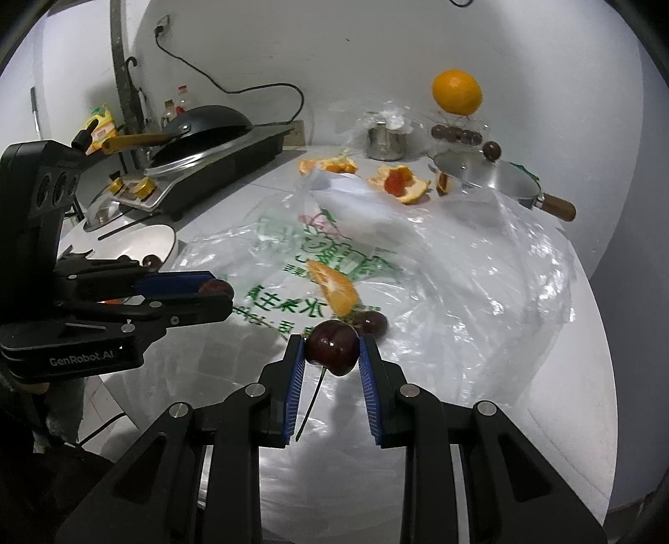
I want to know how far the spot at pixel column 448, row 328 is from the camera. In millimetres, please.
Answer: Roughly 178 millimetres from the viewpoint.
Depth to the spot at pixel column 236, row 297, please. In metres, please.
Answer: Estimated at 0.246 metres.
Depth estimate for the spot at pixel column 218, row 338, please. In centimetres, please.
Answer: Around 21.0 centimetres.
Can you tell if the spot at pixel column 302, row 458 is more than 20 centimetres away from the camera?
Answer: no
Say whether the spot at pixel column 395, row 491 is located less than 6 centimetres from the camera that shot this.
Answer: no
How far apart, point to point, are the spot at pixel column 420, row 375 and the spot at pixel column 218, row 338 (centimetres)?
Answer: I get 17.0 centimetres.
